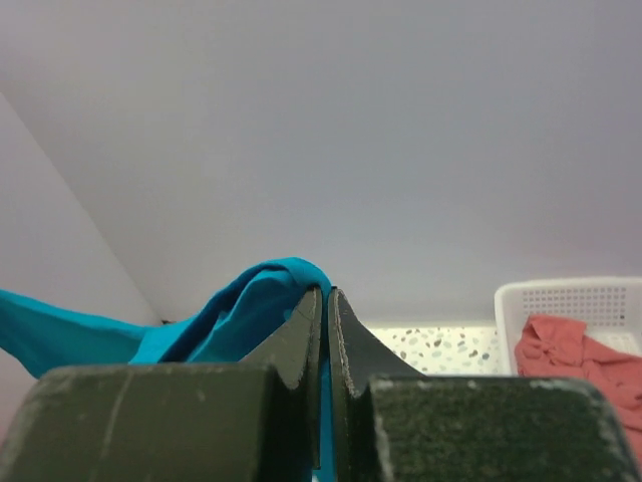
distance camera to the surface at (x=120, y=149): 0.80 m.
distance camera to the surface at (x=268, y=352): 0.08 m.
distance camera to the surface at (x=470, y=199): 0.68 m.
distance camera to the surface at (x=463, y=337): 0.80 m.
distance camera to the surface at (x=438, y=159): 0.65 m.
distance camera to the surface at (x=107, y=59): 0.69 m.
